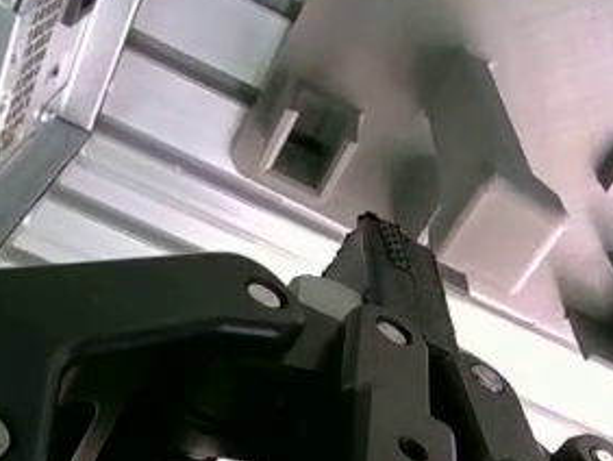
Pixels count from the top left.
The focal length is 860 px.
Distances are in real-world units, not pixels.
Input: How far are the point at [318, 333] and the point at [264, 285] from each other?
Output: 11 millimetres
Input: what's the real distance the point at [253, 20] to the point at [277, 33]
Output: 11 millimetres
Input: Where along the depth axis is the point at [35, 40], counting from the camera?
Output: 278 millimetres
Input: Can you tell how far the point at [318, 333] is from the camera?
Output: 126 millimetres
